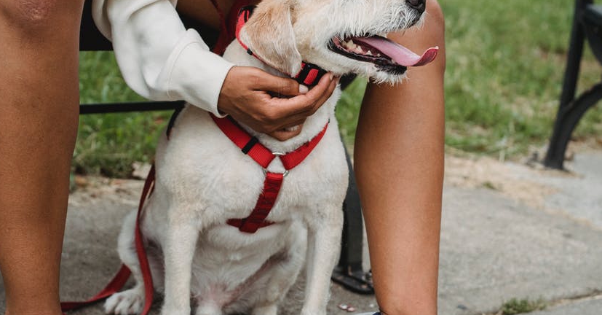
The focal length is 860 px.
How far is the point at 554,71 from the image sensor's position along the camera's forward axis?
18.7 feet

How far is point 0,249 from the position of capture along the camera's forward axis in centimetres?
170

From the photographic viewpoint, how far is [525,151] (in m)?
4.23

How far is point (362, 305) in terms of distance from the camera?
2.42 m

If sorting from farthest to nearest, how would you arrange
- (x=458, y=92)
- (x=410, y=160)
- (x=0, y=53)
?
(x=458, y=92), (x=410, y=160), (x=0, y=53)

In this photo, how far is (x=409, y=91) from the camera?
1968 millimetres

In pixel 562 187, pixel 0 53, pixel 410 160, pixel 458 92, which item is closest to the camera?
pixel 0 53

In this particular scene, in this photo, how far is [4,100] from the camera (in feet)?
5.35

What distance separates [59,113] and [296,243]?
763 mm

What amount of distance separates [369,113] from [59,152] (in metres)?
0.71

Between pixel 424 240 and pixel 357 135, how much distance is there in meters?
0.31

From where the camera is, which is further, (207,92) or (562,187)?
(562,187)

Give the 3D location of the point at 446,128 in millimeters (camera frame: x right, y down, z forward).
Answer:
(760, -150, 4460)

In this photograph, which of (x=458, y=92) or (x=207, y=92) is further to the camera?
(x=458, y=92)

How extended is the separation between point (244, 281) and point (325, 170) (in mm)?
425

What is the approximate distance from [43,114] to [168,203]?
17.8 inches

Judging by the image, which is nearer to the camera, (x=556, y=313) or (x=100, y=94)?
(x=556, y=313)

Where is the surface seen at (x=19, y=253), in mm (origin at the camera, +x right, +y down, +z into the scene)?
(-542, 185, 1689)

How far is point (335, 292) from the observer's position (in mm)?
2506

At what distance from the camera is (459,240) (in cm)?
294

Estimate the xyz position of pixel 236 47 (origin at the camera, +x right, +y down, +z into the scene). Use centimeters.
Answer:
(-14, -24, 189)

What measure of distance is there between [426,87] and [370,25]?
0.24m

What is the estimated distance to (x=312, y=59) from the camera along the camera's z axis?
1.85 meters
